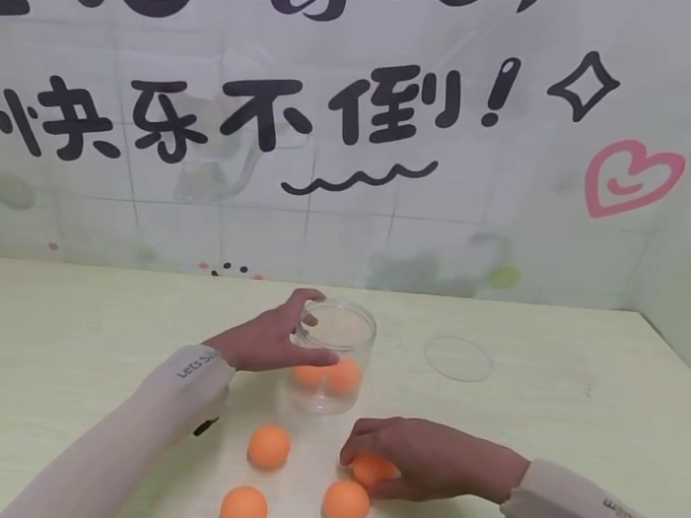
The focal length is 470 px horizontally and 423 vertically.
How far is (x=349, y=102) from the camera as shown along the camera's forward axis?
0.560m

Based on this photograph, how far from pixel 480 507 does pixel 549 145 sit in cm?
45.3

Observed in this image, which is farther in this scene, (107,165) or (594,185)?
(594,185)

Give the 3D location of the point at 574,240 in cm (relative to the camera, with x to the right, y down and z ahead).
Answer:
(31.2, -2.8, 70.3)

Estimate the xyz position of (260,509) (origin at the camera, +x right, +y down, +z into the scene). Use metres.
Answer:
(-0.074, 0.238, 0.407)

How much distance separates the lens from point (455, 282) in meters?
0.745

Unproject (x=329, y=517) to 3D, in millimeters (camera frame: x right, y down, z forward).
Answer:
(-15, 251, 425)

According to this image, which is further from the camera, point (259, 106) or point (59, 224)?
point (59, 224)

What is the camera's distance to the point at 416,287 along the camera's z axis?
0.751m

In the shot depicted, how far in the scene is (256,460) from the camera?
0.457m

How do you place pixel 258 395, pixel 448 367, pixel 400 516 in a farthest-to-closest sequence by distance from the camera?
pixel 448 367 > pixel 258 395 > pixel 400 516

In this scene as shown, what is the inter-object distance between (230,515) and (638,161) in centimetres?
63.9

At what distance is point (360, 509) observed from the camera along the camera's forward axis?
1.407 feet

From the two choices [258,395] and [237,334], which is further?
[258,395]

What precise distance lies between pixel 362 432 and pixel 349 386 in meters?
0.095

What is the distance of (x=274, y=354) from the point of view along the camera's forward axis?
43.5 centimetres

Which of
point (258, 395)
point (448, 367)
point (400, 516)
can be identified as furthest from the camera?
point (448, 367)

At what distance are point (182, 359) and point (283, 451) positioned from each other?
6.64 inches

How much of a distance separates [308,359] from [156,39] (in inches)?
16.32

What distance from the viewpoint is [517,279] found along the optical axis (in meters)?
0.741

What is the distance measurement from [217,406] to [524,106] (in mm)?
503

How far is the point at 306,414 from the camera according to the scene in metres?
0.528

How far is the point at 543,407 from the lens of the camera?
60.4 centimetres
